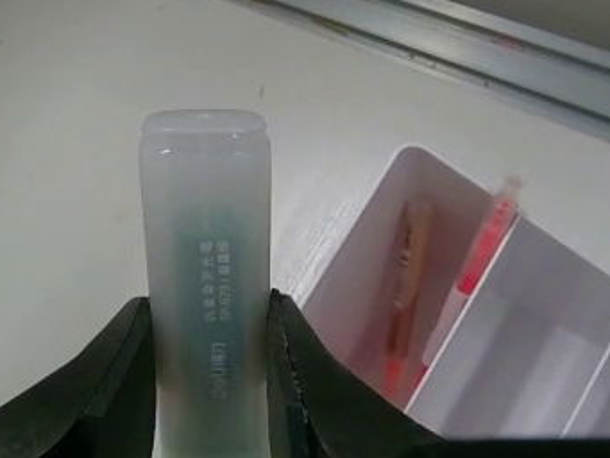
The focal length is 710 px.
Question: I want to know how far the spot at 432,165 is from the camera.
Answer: approx. 10.7 in

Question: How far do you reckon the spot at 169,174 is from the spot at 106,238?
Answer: approx. 12.5 in

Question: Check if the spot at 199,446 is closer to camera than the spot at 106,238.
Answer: yep

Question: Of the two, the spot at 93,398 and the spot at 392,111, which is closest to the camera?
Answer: the spot at 93,398

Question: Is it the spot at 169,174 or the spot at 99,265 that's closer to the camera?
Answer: the spot at 169,174

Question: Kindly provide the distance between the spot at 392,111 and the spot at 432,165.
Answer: approx. 6.2 in

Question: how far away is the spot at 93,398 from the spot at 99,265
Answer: approx. 13.6 in

